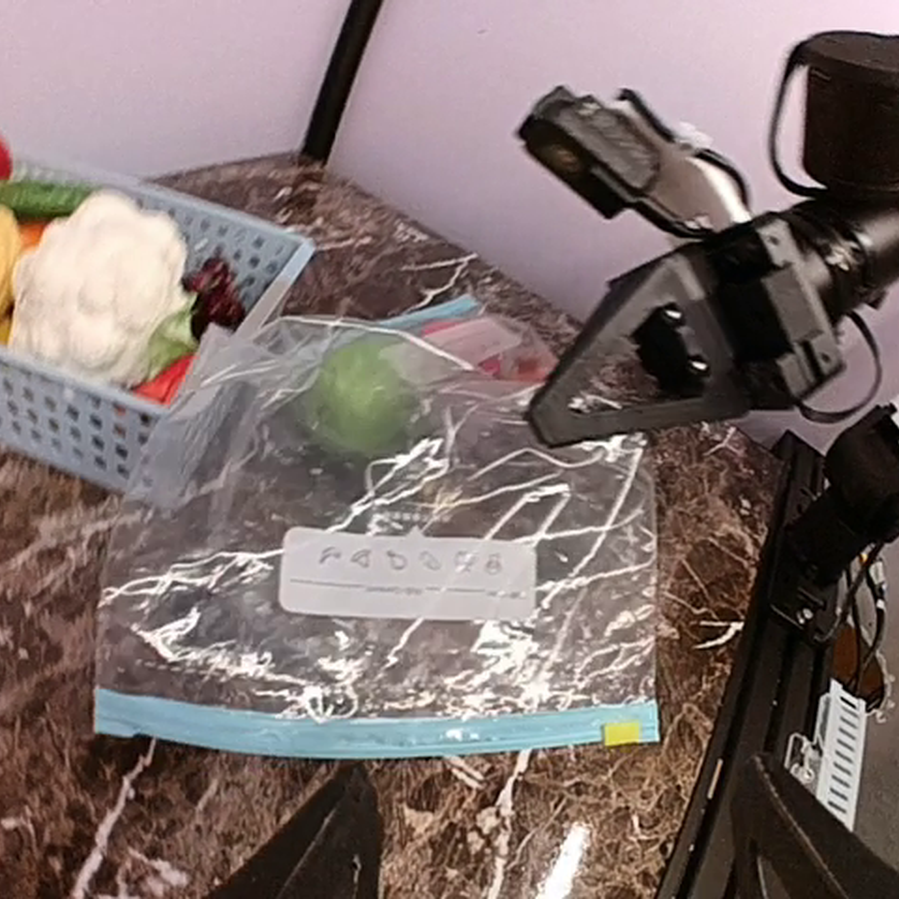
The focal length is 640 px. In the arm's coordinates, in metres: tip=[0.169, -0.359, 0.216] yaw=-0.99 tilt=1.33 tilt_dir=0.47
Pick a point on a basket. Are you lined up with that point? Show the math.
Basket: at (87, 429)
Going straight down, the gripper lands: below the image
Error right in the image ≈ -0.192 m
Error up in the image ≈ 0.180 m
Image right, in the arm's axes = (cos(yaw), sin(yaw)) = (cos(-0.99), sin(-0.99)) = (0.549, -0.836)
Image up, in the arm's axes = (-sin(yaw), cos(yaw)) = (0.836, 0.549)
Move = error right × image right + error up × image up = -0.192 × (0.549, -0.836) + 0.180 × (0.836, 0.549) = (0.045, 0.259) m
New position = tip + move = (0.169, -0.359) + (0.045, 0.259) = (0.214, -0.100) m
Distance to move = √(0.045² + 0.259²) = 0.263 m
Lined up (within 0.02 m)? 0.263 ≥ 0.02, so no
